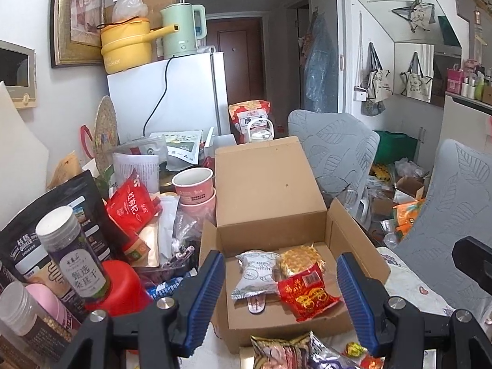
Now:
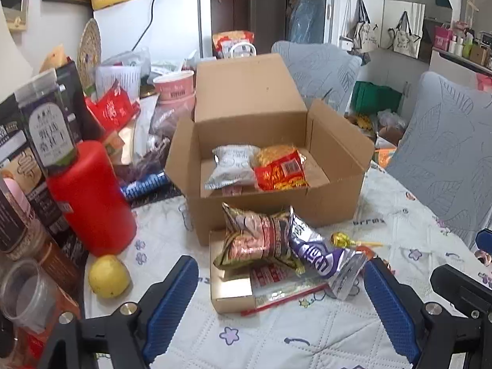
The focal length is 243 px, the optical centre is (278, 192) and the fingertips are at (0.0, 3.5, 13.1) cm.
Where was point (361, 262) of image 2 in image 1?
out of view
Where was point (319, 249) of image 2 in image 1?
[334, 368]
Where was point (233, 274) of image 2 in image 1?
out of view
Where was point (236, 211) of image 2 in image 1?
[263, 344]
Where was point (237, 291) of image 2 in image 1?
out of view
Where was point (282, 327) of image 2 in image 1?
out of view
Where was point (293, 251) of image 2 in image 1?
out of view
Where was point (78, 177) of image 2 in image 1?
[115, 306]
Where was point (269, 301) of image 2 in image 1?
out of view
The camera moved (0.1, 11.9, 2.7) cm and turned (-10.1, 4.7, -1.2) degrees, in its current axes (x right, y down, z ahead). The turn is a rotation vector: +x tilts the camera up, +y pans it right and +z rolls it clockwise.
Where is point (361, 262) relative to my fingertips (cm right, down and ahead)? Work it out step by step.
Same point in image 1: out of view, so can't triangulate
Depth by eye ≈ 24.5 cm
Right of the camera ≈ 9.0 cm
Down from the camera ≈ 7.6 cm
Offset = (right, down, depth) − fingertips = (9.0, 7.6, 24.5) − (0.0, 3.5, 13.1) = (9.0, 4.1, 11.4) cm
Between the fingers? no
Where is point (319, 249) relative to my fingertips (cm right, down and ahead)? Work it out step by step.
Same point in image 1: (334, 368)
Lens distortion: too large to triangulate
Depth by eye ≈ 26.2 cm
Right of the camera ≈ 4.6 cm
Down from the camera ≈ 6.3 cm
Offset = (right, down, depth) − fingertips = (4.6, 6.3, 26.2) − (0.0, 3.5, 13.1) = (4.6, 2.8, 13.1) cm
Between the fingers? no
